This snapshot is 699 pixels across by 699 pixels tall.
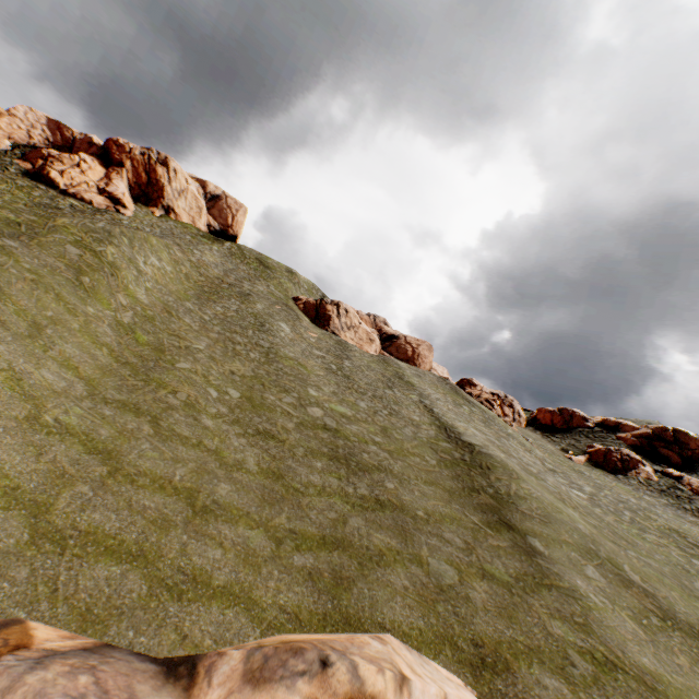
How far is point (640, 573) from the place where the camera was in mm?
18391

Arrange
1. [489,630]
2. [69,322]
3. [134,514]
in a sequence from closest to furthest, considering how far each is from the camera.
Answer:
[134,514] → [489,630] → [69,322]

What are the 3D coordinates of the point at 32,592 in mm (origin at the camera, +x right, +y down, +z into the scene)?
(-6784, 5196, 7473)

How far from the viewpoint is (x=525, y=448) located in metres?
37.8

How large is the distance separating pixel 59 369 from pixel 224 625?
39.9 feet

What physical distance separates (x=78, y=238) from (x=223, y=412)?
17264 millimetres

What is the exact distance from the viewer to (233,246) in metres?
64.7

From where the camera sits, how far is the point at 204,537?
11.0m

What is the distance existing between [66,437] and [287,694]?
10.8 m

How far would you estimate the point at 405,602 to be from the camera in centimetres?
1147

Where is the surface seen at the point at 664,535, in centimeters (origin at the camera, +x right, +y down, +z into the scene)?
(2492, 1473, 2764)

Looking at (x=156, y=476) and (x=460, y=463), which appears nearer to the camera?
(x=156, y=476)

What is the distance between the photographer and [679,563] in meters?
23.2

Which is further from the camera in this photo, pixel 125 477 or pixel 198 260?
pixel 198 260

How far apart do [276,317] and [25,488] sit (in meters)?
33.4

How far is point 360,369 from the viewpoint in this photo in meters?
39.7

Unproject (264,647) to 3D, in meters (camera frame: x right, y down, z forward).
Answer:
(-1.54, 5.43, 6.38)

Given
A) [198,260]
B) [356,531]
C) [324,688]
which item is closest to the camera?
[324,688]

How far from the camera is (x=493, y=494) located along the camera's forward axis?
20.9 m

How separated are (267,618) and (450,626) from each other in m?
5.91

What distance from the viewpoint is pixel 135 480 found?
11922mm

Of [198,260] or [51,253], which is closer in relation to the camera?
[51,253]

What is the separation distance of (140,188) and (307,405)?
184ft
